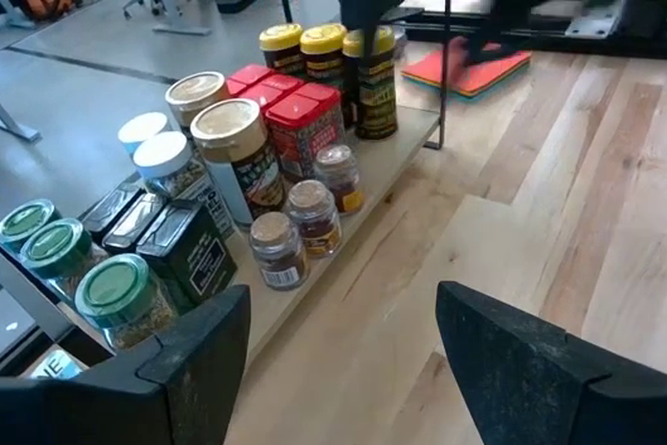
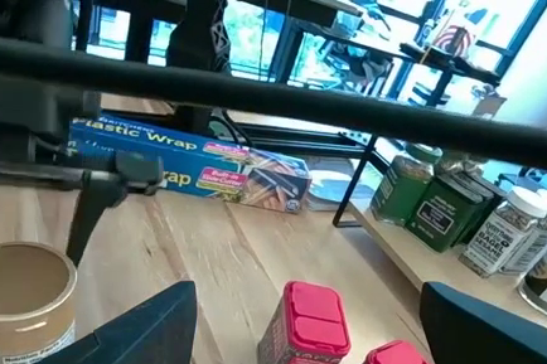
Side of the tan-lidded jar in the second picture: left.
